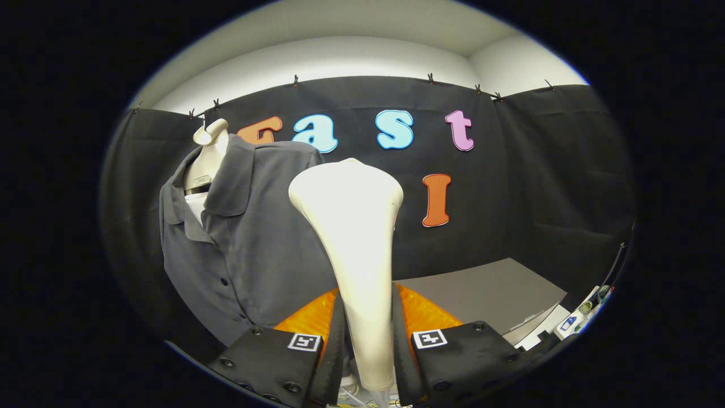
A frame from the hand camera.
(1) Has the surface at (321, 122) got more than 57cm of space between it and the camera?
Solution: yes
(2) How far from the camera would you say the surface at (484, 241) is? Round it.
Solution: The surface at (484, 241) sits about 112cm away.
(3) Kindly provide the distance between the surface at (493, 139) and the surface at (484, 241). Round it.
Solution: Roughly 85cm in a straight line.
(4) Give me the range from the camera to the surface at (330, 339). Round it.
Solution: Around 7cm.
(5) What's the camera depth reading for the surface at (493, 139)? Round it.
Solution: 100cm from the camera.
